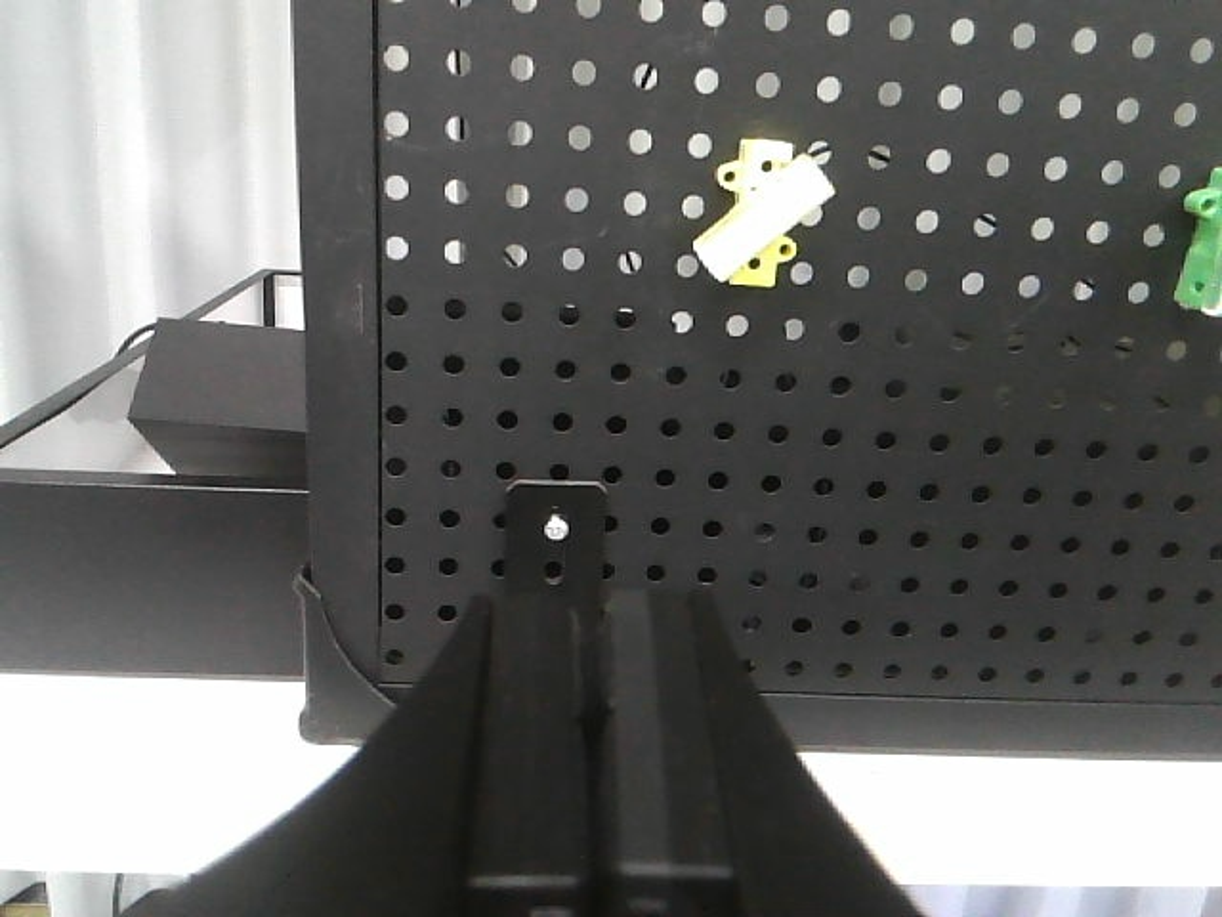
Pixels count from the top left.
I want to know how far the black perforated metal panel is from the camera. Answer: 27.8 cm
